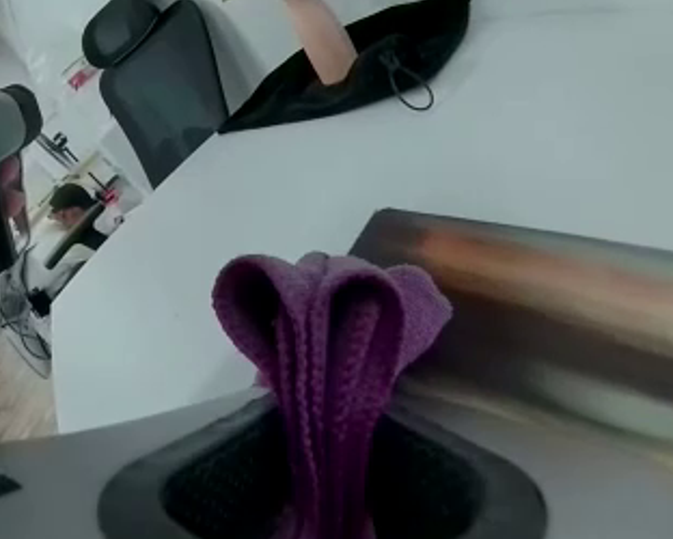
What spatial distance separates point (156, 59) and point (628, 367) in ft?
3.127

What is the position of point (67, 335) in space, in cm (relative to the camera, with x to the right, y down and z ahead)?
(-30.0, 8.2, 30.8)

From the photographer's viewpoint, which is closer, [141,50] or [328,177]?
[328,177]

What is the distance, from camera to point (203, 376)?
18.6 centimetres

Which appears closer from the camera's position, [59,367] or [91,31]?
[59,367]

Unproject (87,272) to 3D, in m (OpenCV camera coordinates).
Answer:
(-0.345, 0.013, 0.391)

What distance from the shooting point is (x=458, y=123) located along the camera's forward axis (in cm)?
21.5

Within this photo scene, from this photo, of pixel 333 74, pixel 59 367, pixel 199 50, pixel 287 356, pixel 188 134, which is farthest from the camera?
pixel 188 134

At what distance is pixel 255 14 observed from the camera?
19.83 inches

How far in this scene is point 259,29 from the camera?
0.533m

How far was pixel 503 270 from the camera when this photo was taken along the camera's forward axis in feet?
0.437

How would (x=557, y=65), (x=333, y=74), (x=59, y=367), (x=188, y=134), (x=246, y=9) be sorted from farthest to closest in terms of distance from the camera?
(x=188, y=134) > (x=246, y=9) > (x=333, y=74) > (x=59, y=367) > (x=557, y=65)

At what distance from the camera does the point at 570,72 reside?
19.0cm

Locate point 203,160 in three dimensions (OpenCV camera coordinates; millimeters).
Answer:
(-190, -152, 428)

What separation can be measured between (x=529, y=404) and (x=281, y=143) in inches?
12.73

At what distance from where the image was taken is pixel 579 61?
7.57 inches

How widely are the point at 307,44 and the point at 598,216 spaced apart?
14.18 inches

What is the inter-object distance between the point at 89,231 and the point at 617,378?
3.656 feet

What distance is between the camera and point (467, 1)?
291 millimetres

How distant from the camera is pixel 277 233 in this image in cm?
23.6

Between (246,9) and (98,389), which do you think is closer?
(98,389)

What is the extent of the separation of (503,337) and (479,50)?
29.7cm

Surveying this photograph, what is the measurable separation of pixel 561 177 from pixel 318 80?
35.7cm
